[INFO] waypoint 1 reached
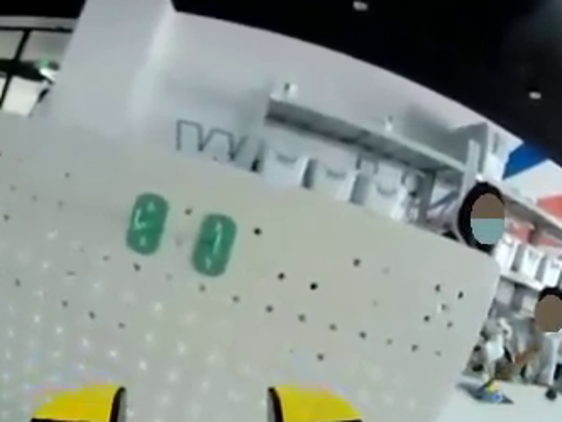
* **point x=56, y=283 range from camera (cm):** 24.1
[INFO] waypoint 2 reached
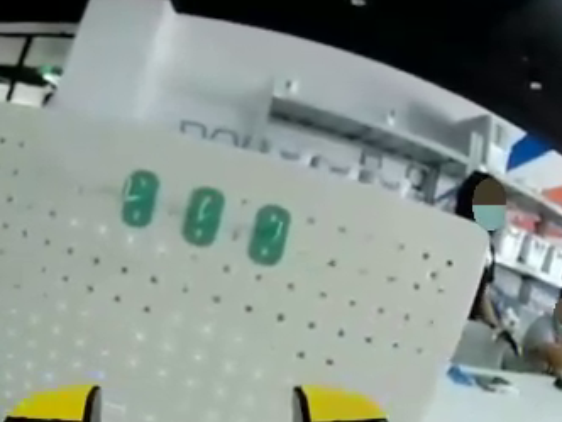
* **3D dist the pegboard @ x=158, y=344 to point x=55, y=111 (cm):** 22.0
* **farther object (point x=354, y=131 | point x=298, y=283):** point x=354, y=131
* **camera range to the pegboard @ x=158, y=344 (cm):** 26.4
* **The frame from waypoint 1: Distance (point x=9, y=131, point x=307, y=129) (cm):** 247.1
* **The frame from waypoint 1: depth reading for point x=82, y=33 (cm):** 231.5
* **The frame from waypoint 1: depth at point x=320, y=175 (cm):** 216.9
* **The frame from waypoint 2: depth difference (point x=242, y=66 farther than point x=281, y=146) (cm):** 49.6
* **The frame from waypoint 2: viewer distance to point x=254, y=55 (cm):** 269.0
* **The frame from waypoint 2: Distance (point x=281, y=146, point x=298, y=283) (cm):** 196.4
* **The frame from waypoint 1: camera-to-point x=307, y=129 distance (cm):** 261.1
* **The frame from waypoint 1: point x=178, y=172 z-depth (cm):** 24.9
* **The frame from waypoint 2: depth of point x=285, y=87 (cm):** 217.7
